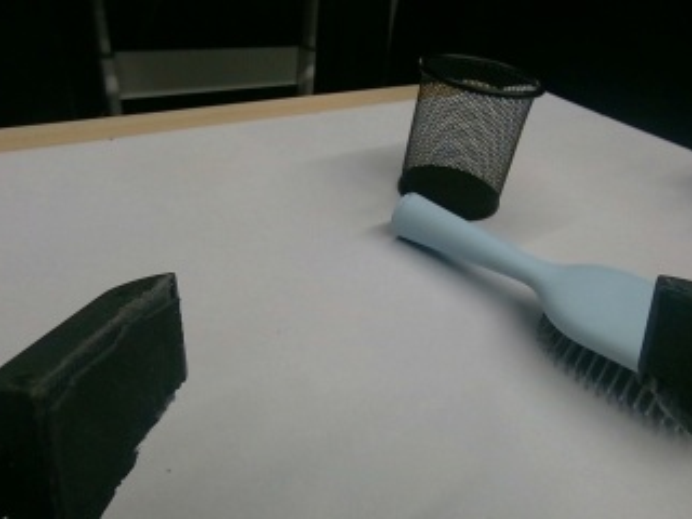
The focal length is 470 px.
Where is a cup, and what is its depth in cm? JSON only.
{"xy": [476, 94], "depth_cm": 29.6}
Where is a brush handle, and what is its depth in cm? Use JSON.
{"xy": [424, 223], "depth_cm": 29.8}
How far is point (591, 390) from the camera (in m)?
0.236
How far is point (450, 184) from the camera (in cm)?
34.0
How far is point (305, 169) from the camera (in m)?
0.383
